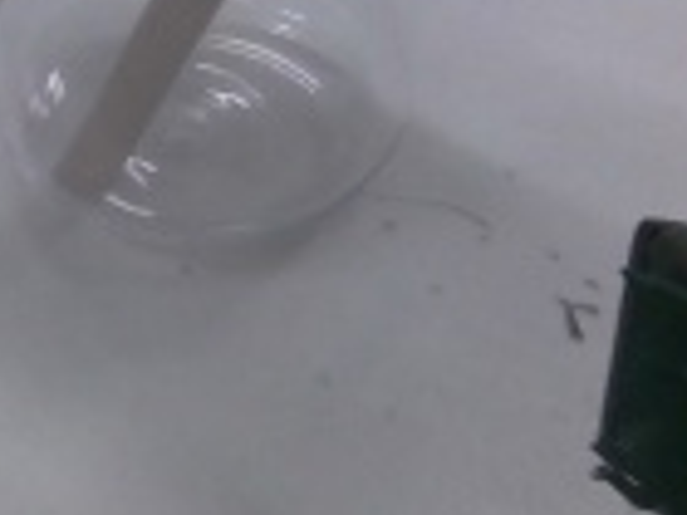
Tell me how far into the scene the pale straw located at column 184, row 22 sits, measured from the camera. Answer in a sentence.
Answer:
The camera is separated from the pale straw located at column 184, row 22 by 157 millimetres.
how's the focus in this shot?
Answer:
It's soft and blurry, with little fine detail.
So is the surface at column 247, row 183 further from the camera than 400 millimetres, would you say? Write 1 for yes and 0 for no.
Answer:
0
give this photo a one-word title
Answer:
Specks
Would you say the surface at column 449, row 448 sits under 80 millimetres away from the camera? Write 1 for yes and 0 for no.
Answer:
0
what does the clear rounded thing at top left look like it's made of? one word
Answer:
Plastic
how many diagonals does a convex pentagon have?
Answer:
A convex pentagon has five diagonals.
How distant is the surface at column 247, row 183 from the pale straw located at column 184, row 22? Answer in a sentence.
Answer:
A straight line from the pale straw located at column 184, row 22 to the surface at column 247, row 183 would be 39 millimetres long.
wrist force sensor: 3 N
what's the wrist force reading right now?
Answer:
3 N
